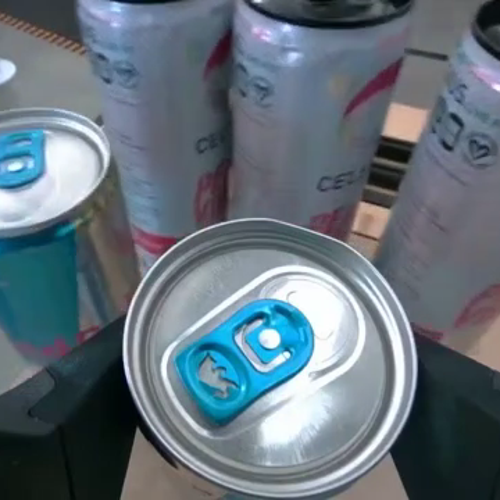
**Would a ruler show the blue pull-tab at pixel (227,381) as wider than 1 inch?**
no

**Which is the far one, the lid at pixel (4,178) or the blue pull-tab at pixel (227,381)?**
the lid

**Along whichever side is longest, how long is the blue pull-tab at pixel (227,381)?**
about 0.9 inches

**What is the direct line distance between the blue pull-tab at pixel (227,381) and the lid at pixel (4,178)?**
about 3.2 inches

